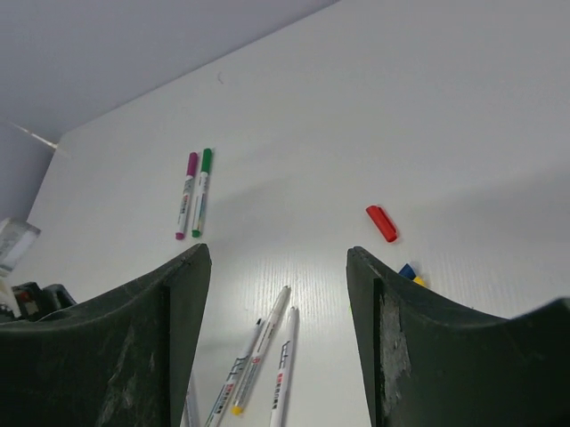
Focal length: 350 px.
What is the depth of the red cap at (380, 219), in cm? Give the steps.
Physical size: about 4.1 cm
Edges: (371, 205), (395, 239)
Apparent size = sqrt((395 - 371)^2 + (239 - 205)^2) = 42 px
Distance from the camera = focal length * physical size / apparent size = 350 * 4.1 / 42 = 34.2 cm
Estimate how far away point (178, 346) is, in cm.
11.2
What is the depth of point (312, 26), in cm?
54.6
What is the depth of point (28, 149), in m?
0.80
